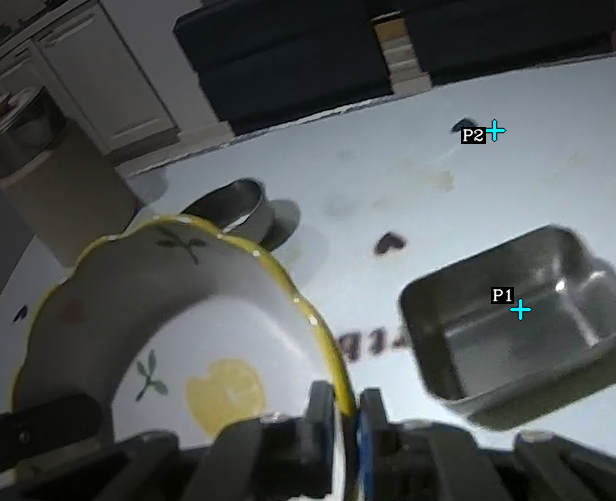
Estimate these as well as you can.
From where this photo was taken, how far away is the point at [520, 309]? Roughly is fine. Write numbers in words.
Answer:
thirty-nine centimetres
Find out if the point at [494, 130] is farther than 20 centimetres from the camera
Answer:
yes
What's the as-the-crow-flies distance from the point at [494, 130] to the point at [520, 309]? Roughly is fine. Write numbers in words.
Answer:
twenty-four centimetres
